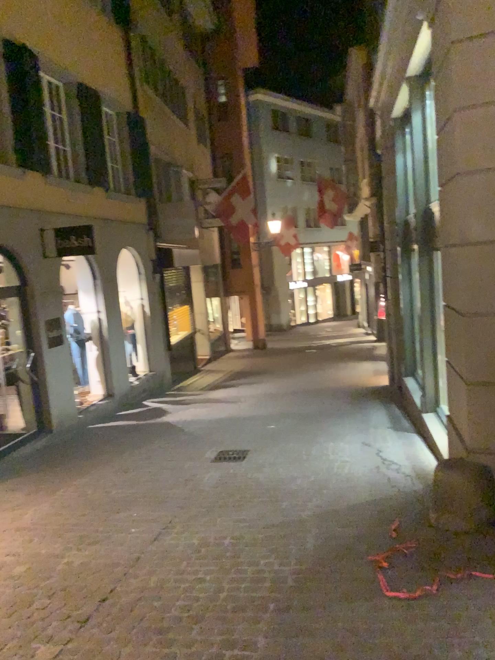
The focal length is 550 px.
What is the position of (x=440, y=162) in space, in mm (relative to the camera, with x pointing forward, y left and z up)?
(3752, -1331, 1098)

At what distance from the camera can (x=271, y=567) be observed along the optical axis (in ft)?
11.2

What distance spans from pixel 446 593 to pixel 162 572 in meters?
1.70

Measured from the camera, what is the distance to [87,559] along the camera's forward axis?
376 cm

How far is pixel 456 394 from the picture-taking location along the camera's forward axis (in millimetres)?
3742

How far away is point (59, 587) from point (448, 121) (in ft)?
12.8

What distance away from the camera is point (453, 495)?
3.64 meters

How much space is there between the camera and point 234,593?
3139 mm

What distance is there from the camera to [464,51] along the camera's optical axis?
3.45 m

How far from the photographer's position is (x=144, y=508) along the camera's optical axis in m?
4.63

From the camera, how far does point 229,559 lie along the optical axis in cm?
357

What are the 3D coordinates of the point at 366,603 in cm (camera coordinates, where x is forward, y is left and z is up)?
(287, -63, -147)

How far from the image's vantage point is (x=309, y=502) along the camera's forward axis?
445 cm

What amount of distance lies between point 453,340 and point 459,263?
526 millimetres

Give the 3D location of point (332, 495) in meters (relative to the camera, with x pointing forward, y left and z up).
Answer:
(4.57, -0.72, -1.44)
